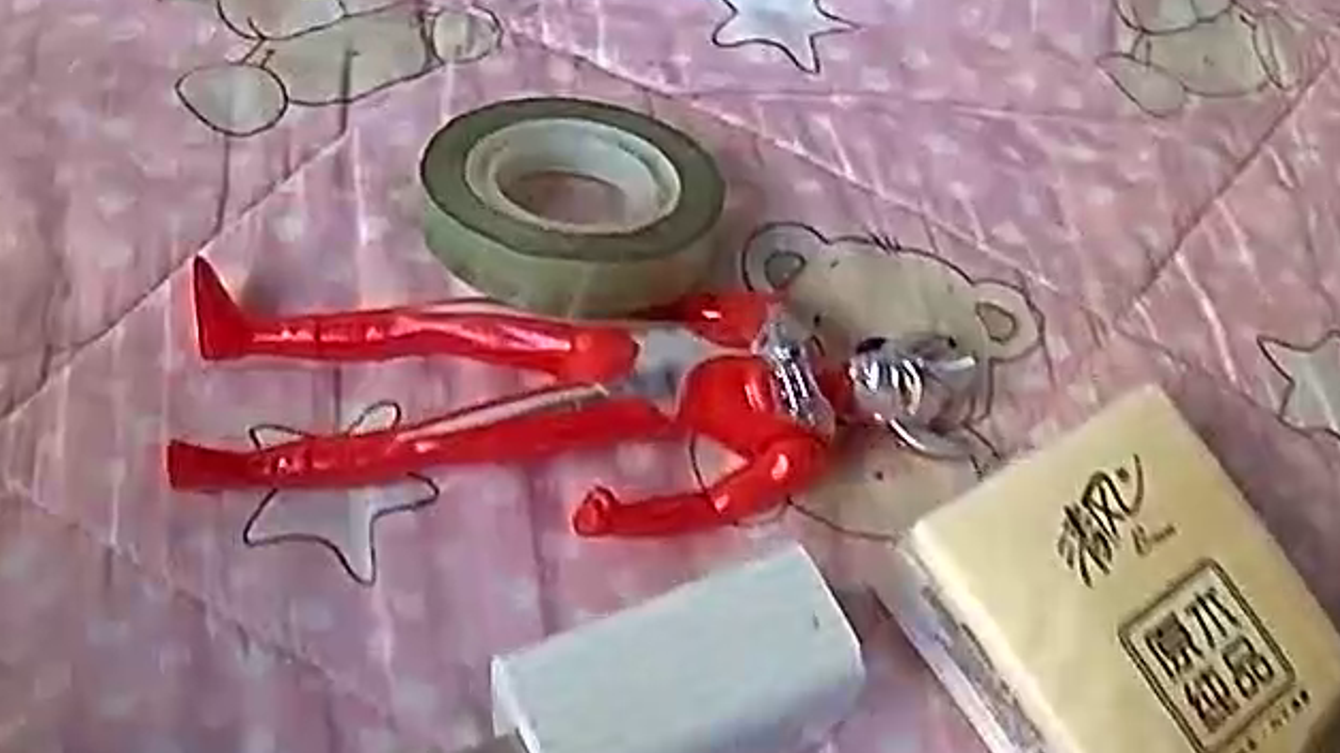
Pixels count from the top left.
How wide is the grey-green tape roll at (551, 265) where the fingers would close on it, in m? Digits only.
0.047

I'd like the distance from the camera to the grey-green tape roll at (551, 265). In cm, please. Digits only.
19.3

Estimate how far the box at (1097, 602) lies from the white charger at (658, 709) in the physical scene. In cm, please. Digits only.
6.3

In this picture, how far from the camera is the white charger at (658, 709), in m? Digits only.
0.155

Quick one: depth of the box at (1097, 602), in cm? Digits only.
17.2

